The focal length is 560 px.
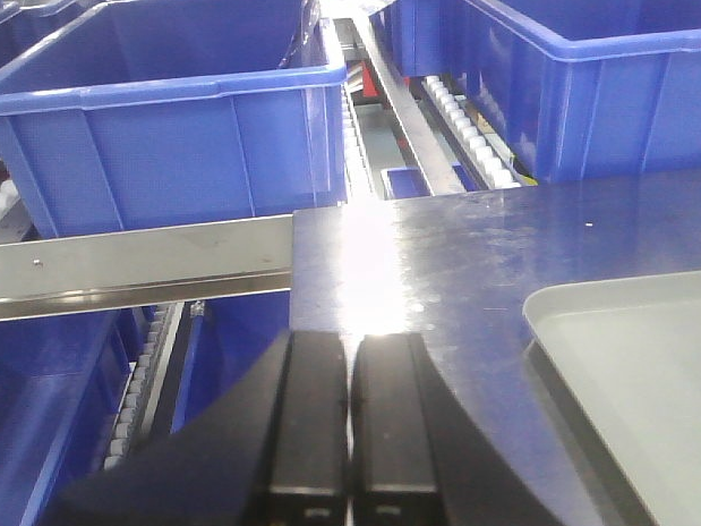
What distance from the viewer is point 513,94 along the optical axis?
638 millimetres

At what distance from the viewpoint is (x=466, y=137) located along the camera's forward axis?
793 mm

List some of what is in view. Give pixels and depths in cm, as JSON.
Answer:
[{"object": "shelf", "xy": [134, 262], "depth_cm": 60.3}]

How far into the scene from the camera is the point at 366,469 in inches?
3.15

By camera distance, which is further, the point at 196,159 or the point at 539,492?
the point at 196,159

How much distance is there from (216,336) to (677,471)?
992mm

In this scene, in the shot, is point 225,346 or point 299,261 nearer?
point 299,261

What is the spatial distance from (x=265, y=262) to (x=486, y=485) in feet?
1.832

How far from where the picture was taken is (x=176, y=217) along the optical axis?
0.580m

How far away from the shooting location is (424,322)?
383 mm

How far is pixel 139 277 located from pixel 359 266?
0.952 ft

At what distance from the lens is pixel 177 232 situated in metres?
0.585

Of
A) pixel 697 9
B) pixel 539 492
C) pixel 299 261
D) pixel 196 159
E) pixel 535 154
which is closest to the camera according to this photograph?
pixel 539 492

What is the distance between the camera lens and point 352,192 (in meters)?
0.597

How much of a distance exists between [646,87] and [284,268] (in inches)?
16.08

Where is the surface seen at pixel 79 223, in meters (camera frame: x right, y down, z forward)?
(-0.281, -0.041, 0.575)

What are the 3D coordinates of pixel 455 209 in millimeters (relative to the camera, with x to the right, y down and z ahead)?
(102, -52, 543)

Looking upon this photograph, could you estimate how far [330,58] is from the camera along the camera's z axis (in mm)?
508
